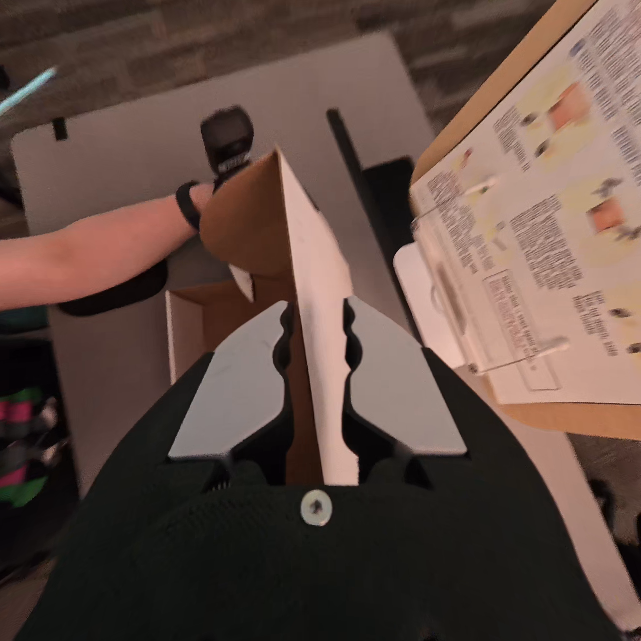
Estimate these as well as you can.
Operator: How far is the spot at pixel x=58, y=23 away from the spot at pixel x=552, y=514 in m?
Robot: approx. 2.494 m
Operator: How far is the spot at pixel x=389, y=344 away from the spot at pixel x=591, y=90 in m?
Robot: approx. 0.263 m
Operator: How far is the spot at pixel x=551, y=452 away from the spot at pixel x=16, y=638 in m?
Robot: approx. 0.610 m
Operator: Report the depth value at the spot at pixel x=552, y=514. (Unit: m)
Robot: approx. 0.052 m
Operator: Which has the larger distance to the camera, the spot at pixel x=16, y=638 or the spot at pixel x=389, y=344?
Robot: the spot at pixel x=389, y=344
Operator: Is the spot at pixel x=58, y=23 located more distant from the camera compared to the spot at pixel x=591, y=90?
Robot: yes
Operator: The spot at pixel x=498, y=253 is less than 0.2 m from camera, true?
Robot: no
